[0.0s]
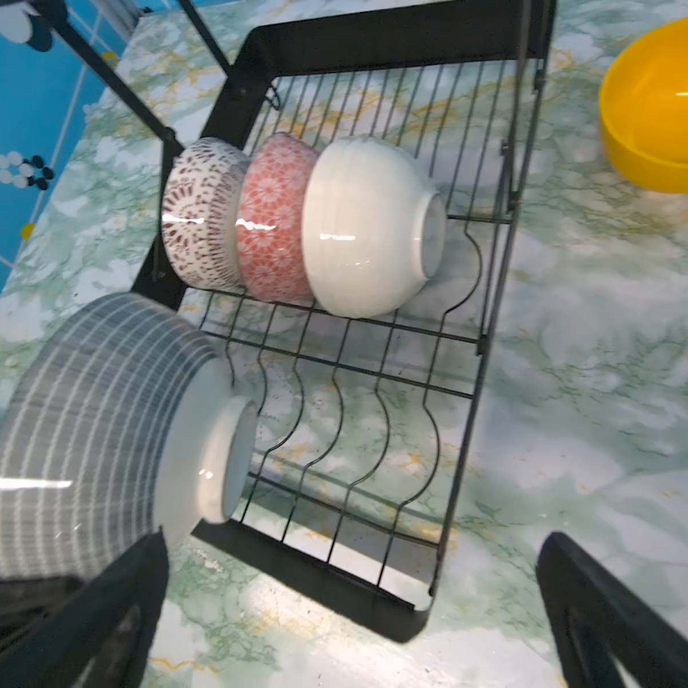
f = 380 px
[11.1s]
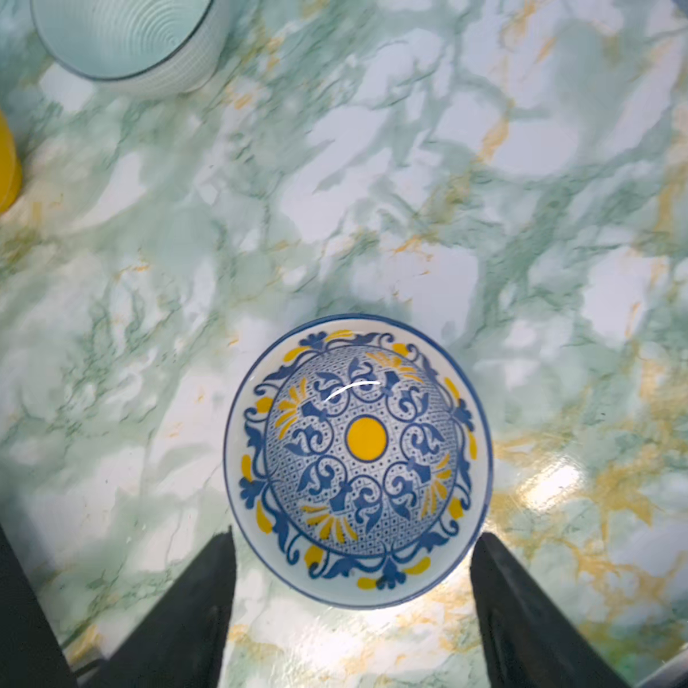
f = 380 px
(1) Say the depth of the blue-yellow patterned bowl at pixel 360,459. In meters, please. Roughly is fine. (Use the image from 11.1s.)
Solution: 0.21 m.
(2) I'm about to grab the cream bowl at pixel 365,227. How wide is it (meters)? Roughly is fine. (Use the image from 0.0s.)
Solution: 0.09 m.
